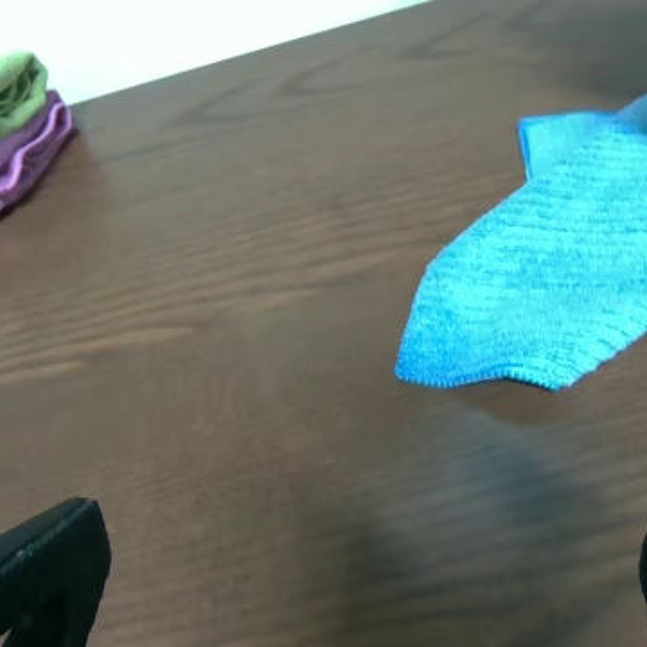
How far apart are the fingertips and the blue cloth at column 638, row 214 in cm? The gap from the gripper tips to the blue cloth is around 27.0 centimeters.
